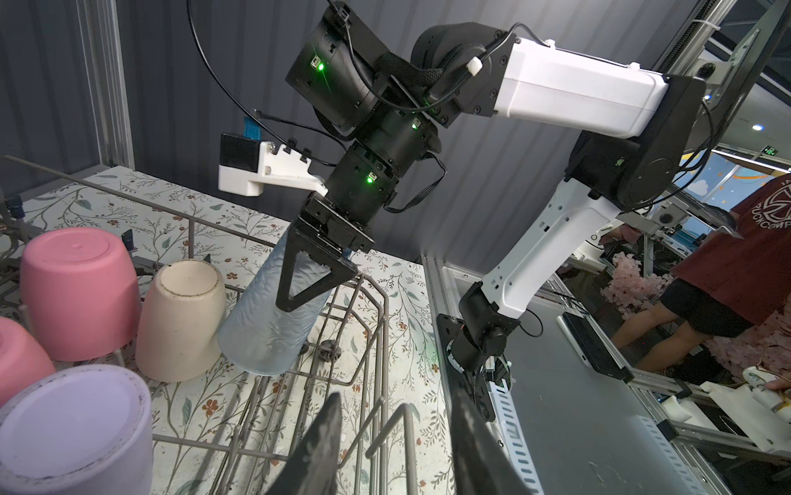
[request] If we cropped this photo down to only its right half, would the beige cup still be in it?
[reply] no
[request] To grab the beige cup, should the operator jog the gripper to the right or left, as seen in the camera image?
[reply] left
